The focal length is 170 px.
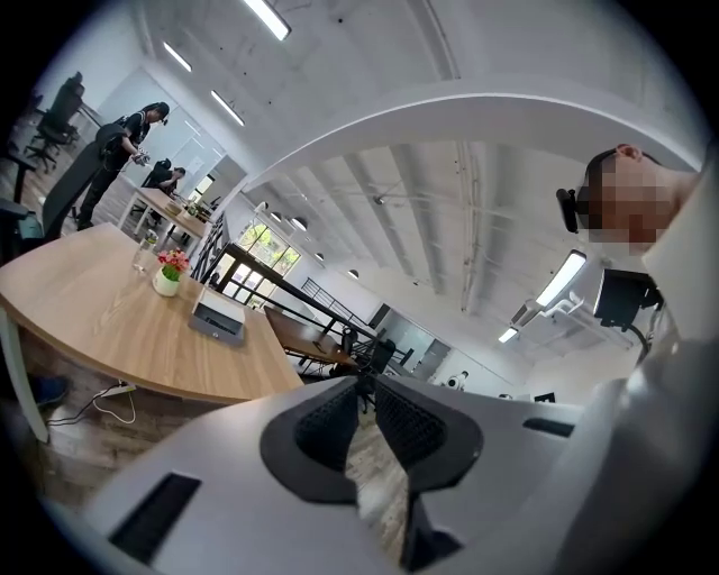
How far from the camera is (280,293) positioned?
7.299 m

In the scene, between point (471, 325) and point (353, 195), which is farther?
point (471, 325)

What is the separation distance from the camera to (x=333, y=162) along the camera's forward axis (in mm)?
3520

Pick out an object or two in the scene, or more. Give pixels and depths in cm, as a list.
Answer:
- grey flat box (217, 317): 65.0 cm

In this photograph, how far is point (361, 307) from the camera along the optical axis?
6.384m

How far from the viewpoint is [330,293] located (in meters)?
6.636

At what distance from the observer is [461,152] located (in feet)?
4.847

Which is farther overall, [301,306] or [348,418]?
[301,306]

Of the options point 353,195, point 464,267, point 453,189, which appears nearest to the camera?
point 453,189

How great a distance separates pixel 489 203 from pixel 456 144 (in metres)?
0.925

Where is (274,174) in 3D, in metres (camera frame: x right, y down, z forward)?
(-1.584, -2.095, 2.550)

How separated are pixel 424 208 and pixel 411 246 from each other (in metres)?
1.681

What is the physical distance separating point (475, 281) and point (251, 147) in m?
6.686

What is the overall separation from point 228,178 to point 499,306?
321.25 inches

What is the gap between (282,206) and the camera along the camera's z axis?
631.1cm

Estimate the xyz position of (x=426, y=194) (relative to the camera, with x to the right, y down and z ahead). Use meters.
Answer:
(1.176, -1.729, 2.758)

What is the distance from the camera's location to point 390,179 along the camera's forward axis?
120.37 inches

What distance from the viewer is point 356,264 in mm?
6868
